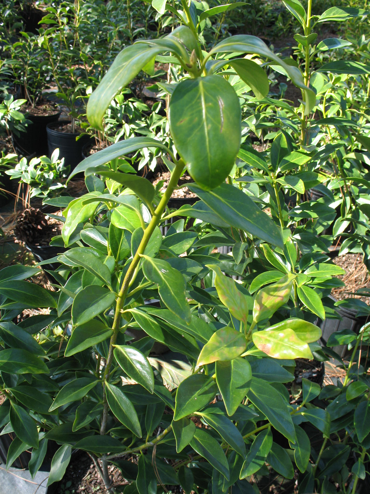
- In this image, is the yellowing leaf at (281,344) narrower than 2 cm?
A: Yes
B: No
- B
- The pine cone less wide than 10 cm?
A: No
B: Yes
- B
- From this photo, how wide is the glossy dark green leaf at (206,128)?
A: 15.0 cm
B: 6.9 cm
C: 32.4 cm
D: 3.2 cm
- B
